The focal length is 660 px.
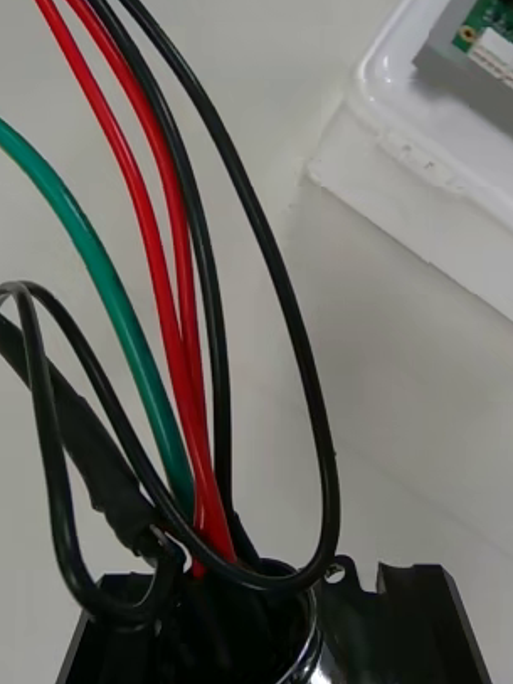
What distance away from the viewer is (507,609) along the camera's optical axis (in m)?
0.373

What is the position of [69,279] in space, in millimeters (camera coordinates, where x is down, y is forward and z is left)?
(-34, 360, 101)

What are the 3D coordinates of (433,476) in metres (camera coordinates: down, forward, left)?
(0.077, 0.384, -0.102)

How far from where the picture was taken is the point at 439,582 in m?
0.094

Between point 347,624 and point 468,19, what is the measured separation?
0.298 meters

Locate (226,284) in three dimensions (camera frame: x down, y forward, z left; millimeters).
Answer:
(-34, 383, 17)

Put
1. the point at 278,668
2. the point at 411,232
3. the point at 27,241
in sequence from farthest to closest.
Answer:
the point at 411,232 > the point at 27,241 > the point at 278,668

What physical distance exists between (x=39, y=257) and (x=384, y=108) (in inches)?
7.87

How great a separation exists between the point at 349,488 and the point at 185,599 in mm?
290

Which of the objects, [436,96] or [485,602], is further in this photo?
[485,602]

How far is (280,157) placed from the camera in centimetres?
41.7

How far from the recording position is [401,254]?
420mm

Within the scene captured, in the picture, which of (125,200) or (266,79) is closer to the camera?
(125,200)

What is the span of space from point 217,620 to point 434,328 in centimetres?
34.6

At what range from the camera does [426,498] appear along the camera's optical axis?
1.243 feet

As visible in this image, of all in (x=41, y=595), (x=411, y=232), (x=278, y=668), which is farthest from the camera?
(x=411, y=232)

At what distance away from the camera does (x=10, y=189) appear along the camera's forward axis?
365mm

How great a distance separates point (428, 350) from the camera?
40.6 centimetres

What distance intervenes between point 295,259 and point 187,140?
3.93 inches

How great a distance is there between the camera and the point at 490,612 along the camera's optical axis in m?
0.370

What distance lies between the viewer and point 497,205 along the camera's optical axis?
338mm

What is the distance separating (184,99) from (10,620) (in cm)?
30.2

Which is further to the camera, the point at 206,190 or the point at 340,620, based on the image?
the point at 206,190
